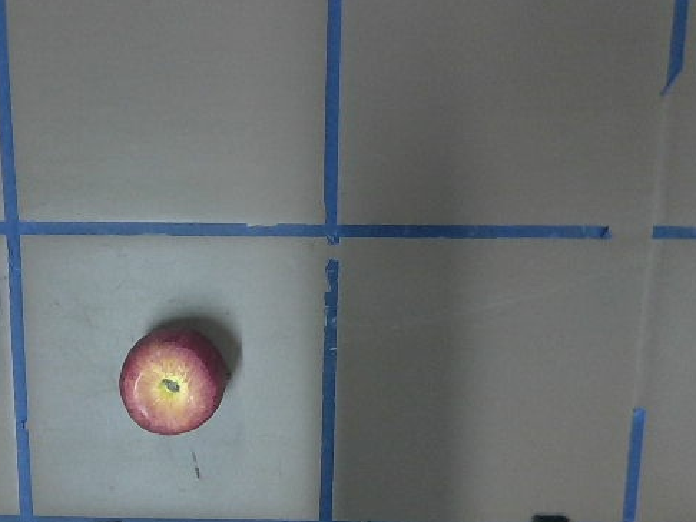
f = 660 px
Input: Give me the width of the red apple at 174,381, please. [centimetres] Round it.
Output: 8 centimetres
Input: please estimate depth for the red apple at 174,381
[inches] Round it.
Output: 18 inches
